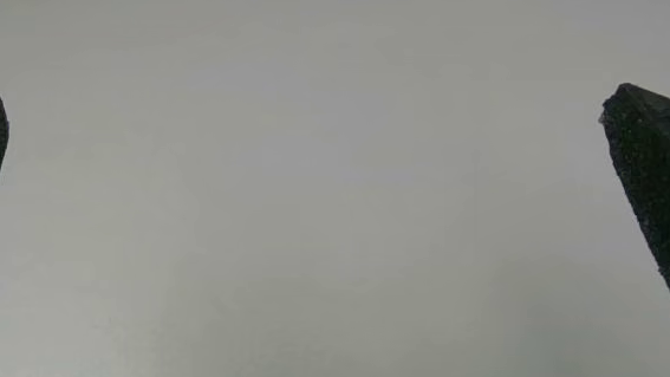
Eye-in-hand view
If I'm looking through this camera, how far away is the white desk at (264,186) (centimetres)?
29.3

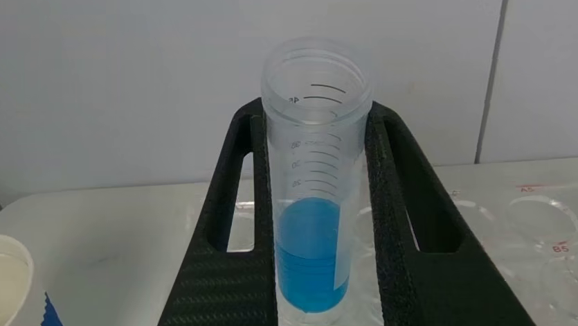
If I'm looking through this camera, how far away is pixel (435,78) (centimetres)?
30.5

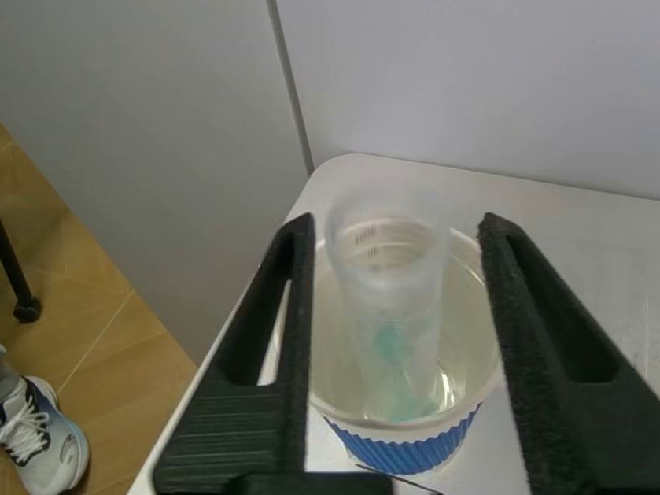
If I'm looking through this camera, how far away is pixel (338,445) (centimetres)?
24.4

